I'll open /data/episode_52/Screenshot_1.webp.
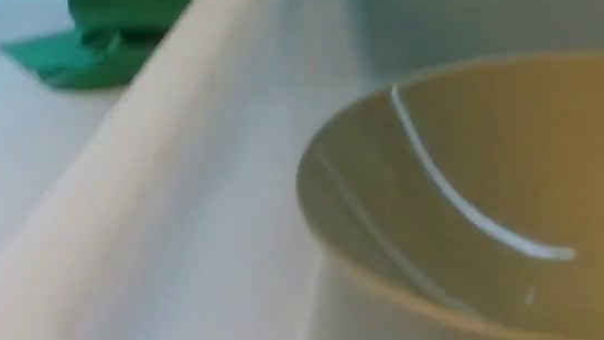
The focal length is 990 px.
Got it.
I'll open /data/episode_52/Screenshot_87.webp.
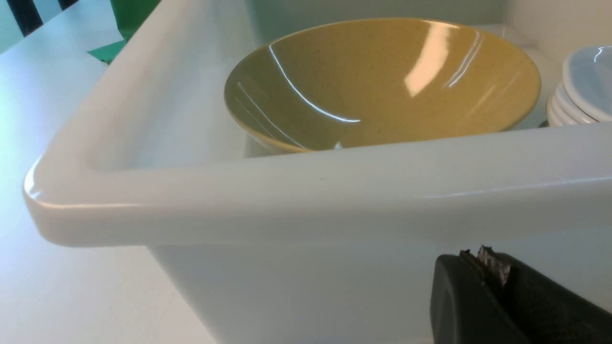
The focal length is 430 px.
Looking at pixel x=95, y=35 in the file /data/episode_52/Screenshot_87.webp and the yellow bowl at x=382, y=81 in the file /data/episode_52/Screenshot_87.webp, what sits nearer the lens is the yellow bowl at x=382, y=81 in the file /data/episode_52/Screenshot_87.webp.
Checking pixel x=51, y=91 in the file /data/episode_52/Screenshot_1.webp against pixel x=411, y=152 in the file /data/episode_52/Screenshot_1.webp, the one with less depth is pixel x=411, y=152 in the file /data/episode_52/Screenshot_1.webp.
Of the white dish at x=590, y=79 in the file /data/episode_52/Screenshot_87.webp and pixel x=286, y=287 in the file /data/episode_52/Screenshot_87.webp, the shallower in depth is pixel x=286, y=287 in the file /data/episode_52/Screenshot_87.webp.
